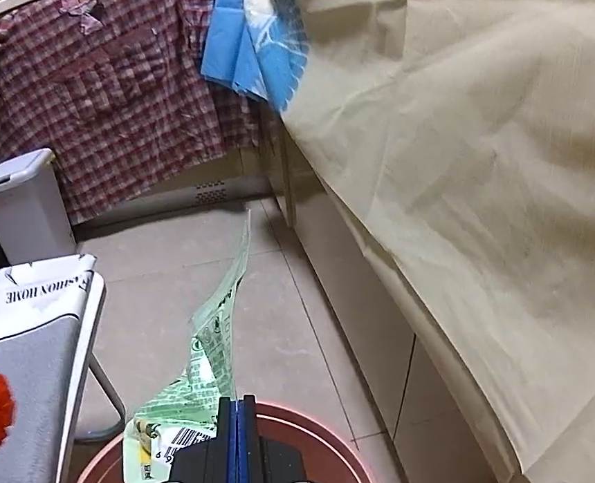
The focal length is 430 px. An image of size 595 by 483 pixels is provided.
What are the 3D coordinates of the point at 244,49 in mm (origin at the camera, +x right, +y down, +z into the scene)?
(-87, -369, 747)

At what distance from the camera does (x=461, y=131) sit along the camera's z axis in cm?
18.3

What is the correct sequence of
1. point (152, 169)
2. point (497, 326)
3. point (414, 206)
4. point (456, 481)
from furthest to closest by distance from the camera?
1. point (152, 169)
2. point (456, 481)
3. point (414, 206)
4. point (497, 326)

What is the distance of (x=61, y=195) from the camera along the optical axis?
3.671ft

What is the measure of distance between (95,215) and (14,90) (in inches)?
18.61

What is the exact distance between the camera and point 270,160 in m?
1.095

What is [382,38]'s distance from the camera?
258 mm

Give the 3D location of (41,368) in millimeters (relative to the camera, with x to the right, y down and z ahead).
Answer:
(-237, 114, 331)

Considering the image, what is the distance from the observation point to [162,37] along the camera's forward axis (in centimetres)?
103.1

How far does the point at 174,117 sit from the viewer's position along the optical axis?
113.5 centimetres

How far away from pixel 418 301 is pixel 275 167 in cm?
87.8

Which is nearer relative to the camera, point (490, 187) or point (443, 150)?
point (490, 187)

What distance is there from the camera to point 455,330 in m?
0.182

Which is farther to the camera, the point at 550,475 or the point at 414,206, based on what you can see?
the point at 414,206

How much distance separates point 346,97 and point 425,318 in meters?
0.187

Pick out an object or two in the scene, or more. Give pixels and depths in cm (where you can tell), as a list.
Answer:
- pink bin (345, 463): 30.4 cm
- green snack wrapper (214, 353)

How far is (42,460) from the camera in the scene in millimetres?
244

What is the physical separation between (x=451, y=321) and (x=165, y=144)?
112.5 centimetres
